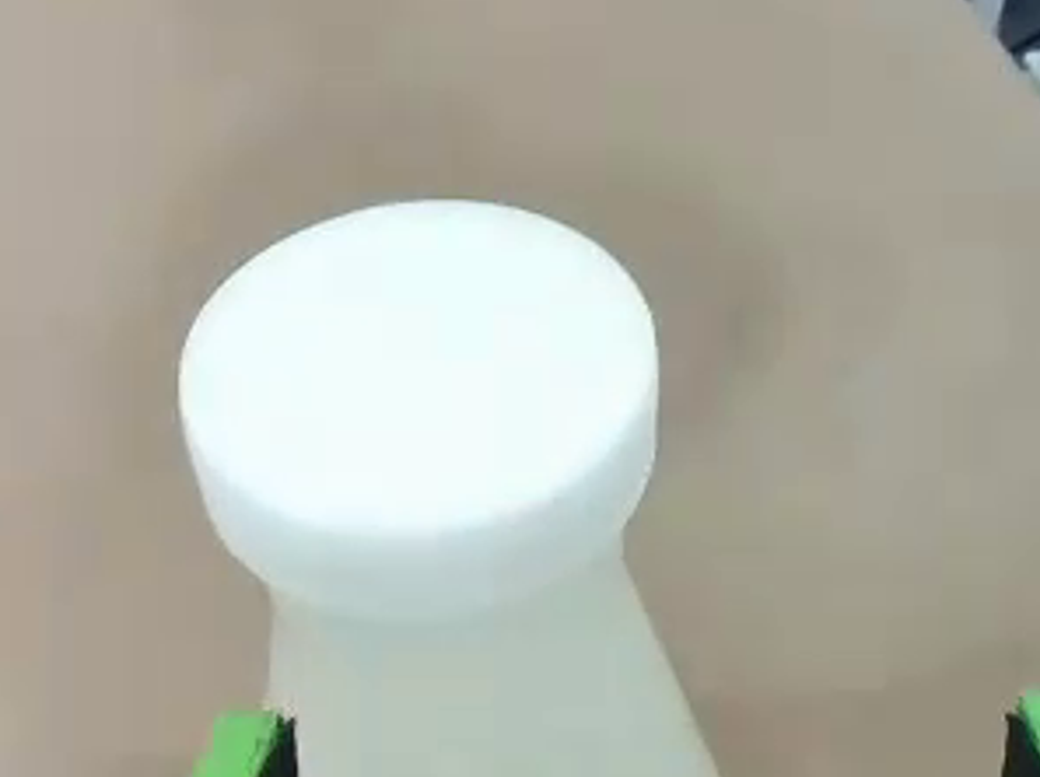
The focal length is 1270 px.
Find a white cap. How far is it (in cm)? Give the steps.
Location: (418, 386)
Opposite edges: (183, 411), (653, 411)
Size in pixels = 653 - 183 = 470 px
Real size ≈ 4.7 cm
Depth = focal length * real size / size in pixels = 1270 * 4.7 / 470 = 12.7 cm
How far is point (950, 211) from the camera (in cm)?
43.9
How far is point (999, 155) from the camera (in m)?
0.465
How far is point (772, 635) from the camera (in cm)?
31.0
